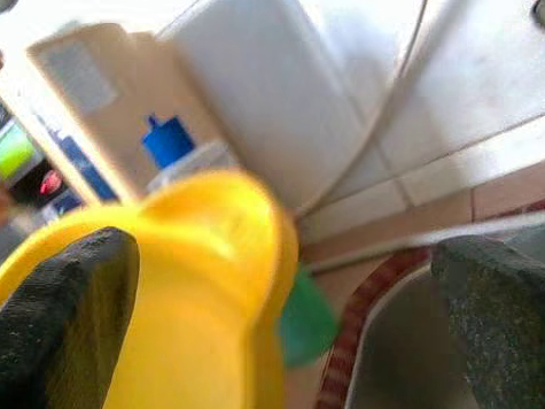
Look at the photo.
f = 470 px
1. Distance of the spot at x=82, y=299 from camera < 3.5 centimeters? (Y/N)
N
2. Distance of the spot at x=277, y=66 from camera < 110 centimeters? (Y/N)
Y
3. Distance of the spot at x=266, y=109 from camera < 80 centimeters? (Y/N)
Y
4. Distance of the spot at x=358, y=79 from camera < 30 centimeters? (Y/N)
N
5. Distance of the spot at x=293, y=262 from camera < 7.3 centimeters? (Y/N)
N
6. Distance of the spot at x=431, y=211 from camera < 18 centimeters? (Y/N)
N
